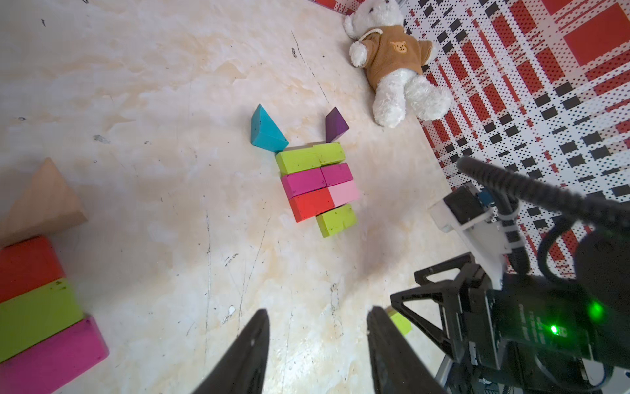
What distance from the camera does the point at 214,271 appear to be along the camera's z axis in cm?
21.4

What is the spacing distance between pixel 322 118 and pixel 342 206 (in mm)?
154

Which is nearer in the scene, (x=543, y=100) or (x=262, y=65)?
(x=262, y=65)

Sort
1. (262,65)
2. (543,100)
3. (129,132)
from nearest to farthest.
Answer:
1. (129,132)
2. (262,65)
3. (543,100)

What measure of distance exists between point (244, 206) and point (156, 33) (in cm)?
21.4

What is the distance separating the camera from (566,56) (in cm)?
45.3

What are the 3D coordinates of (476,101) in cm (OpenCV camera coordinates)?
(40.5, -22.5, 57.0)

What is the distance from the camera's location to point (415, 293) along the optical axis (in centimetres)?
23.7

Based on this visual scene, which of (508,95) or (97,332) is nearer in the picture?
(97,332)

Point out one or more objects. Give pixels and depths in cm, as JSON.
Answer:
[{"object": "teal wedge", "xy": [266, 131], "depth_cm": 26.8}, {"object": "purple wedge", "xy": [335, 126], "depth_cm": 35.8}]

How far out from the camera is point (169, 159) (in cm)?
22.3

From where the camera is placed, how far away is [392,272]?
0.362 m

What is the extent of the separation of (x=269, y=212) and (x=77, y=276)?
0.163 m

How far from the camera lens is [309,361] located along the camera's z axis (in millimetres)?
240

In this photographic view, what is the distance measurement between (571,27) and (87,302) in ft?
2.713

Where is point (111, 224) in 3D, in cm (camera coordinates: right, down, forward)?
(-17.0, 2.3, 18.2)

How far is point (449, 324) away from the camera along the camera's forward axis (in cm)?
20.0

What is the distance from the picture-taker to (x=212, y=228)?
0.225 metres
